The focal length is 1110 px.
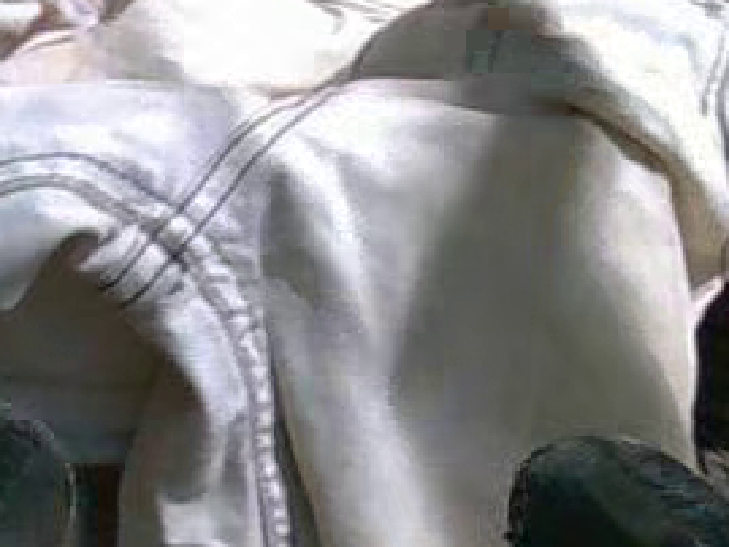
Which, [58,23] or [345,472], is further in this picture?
[58,23]

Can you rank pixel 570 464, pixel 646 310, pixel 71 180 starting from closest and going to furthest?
pixel 570 464
pixel 71 180
pixel 646 310

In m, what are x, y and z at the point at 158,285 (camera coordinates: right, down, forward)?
(-0.045, 0.003, 0.235)

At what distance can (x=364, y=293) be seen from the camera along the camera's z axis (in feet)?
0.885

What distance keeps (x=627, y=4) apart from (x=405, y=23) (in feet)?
0.245

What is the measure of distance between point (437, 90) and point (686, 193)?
10.2cm

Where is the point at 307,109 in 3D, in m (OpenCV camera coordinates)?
(-0.015, -0.040, 0.276)

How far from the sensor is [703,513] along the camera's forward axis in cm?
8.2

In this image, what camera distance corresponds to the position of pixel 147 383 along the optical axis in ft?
0.817

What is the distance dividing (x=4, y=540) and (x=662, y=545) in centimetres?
4.7

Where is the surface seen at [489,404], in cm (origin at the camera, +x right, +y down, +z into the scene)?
(3.3, 3.6, 29.9)

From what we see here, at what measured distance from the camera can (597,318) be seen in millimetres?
318

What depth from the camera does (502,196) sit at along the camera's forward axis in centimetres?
29.9

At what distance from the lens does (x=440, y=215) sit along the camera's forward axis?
0.287m

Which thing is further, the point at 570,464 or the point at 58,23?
the point at 58,23

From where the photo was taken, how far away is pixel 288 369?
0.256 m

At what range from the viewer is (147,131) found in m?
0.246

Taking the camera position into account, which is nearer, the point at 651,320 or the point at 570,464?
the point at 570,464

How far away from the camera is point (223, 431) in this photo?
0.810 ft

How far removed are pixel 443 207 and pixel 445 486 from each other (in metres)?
0.073

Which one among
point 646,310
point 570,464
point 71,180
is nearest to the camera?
point 570,464

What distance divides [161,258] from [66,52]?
0.570 ft
